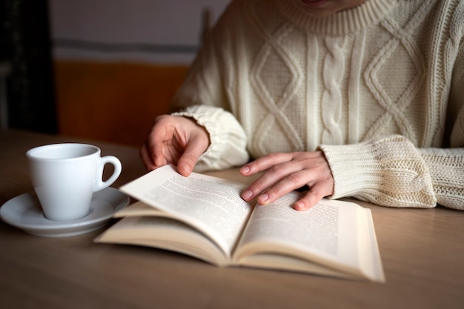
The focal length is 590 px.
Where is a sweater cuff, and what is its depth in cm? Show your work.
Position in the image: (382, 173)
Edges: (319, 147), (432, 186)
Size in pixels = sqrt((432 - 319)^2 + (186 - 147)^2) = 120 px
True size ≈ 13.8 cm
Distance = focal length * true size / size in pixels = 590 * 13.8 / 120 = 67.8 cm
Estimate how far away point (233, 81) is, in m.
0.908
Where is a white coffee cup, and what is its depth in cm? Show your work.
Position in the image: (69, 178)
Edges: (35, 190), (118, 160)
Size in pixels = sqrt((118 - 35)^2 + (190 - 160)^2) = 88 px
True size ≈ 8.8 cm
Distance = focal length * true size / size in pixels = 590 * 8.8 / 88 = 59.0 cm
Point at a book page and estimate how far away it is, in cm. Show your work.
Position in the image: (308, 233)
Edges: (244, 230), (369, 236)
Size in pixels = sqrt((369 - 244)^2 + (236 - 230)^2) = 125 px
True size ≈ 11.8 cm
Distance = focal length * true size / size in pixels = 590 * 11.8 / 125 = 55.7 cm
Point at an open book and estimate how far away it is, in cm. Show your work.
Position in the image: (246, 227)
Edges: (117, 212), (377, 250)
Size in pixels = sqrt((377 - 117)^2 + (250 - 212)^2) = 263 px
True size ≈ 24.7 cm
Distance = focal length * true size / size in pixels = 590 * 24.7 / 263 = 55.4 cm
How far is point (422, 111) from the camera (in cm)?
78.9
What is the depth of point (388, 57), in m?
0.801
